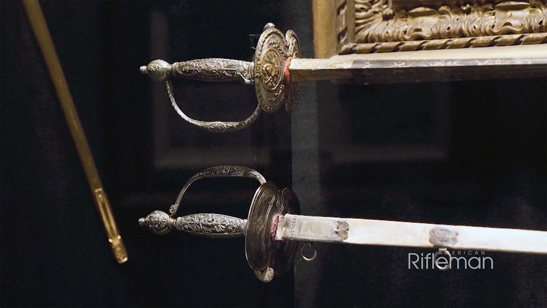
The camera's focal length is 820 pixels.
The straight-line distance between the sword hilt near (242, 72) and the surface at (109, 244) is 34.8 centimeters.
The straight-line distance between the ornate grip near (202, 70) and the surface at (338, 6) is 22.3 centimeters.
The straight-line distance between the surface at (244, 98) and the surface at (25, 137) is 31.3 centimeters.
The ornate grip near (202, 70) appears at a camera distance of 88.4 centimeters.
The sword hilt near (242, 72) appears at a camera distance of 87.4 centimeters.
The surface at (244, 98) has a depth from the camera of 96.1 centimeters.
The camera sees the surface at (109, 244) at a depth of 108.6 centimeters.
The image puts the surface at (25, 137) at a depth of 107.3 centimeters.
